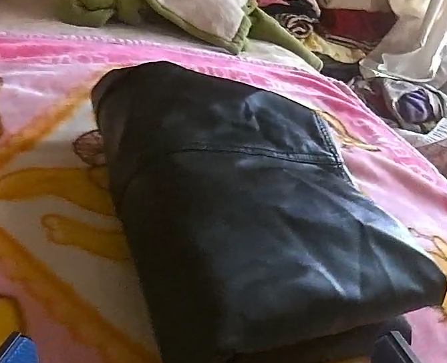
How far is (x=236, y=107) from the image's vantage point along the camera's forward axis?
0.367 m

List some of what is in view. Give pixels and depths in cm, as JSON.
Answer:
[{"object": "black leather garment", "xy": [256, 226], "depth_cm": 25.4}]

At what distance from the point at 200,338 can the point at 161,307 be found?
4.7 centimetres

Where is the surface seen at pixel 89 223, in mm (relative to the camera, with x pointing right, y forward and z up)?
(-112, 331, -34)

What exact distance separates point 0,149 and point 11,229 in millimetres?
122

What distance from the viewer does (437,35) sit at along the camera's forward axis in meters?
1.704

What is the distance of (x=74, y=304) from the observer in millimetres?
261

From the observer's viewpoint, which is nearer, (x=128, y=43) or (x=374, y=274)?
(x=374, y=274)

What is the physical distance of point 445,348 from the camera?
0.329 metres

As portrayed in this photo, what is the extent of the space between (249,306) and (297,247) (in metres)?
0.058

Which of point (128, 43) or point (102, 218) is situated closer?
point (102, 218)

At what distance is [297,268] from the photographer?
0.783ft

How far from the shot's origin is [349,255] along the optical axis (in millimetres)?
260

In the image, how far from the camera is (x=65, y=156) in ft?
1.308

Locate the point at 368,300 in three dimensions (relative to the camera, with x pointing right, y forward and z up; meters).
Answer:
(0.094, 0.244, -0.074)

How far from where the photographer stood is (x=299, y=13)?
5.572 feet

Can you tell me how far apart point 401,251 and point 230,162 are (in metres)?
0.142

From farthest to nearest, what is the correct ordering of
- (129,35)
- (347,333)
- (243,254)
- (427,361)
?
(129,35) → (427,361) → (347,333) → (243,254)
